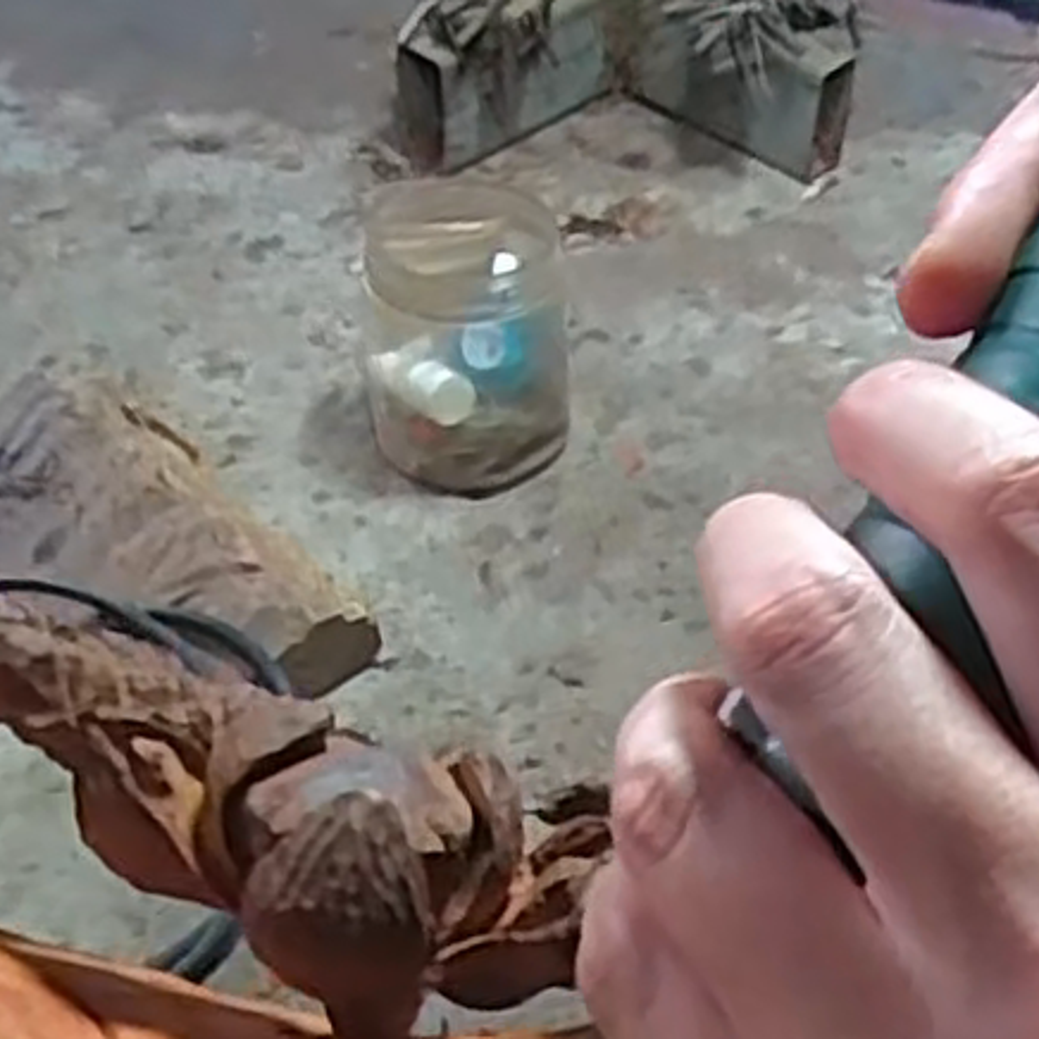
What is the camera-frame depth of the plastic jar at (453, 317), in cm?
74.2
